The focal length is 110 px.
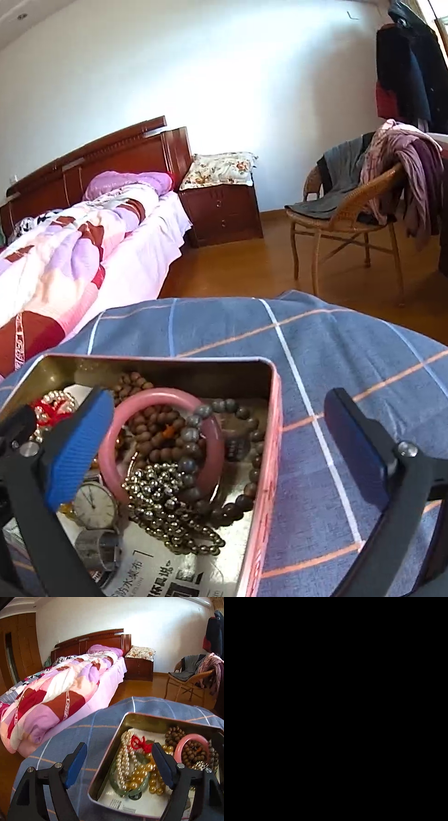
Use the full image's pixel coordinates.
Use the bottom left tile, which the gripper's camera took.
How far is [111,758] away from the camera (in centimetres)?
14.3

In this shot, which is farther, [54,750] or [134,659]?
[134,659]

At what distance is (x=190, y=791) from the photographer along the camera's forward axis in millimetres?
86

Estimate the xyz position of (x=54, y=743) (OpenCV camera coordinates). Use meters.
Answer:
(-0.121, 0.068, 0.188)

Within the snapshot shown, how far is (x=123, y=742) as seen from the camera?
0.158 metres

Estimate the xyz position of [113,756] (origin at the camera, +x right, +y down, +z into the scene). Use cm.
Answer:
(0.2, 7.3, 15.0)

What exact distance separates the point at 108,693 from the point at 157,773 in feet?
3.323

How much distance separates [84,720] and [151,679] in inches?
77.18

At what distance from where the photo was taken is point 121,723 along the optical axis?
16.6 cm

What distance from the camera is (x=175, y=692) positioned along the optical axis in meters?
1.462

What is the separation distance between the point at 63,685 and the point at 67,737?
55.6cm

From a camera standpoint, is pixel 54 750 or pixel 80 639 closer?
pixel 54 750

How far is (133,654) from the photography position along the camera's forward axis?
1.749 metres

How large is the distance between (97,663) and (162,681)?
149.4 centimetres

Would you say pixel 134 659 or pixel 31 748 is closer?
pixel 31 748

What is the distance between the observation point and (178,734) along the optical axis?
5.97 inches

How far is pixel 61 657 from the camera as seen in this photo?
6.226 feet
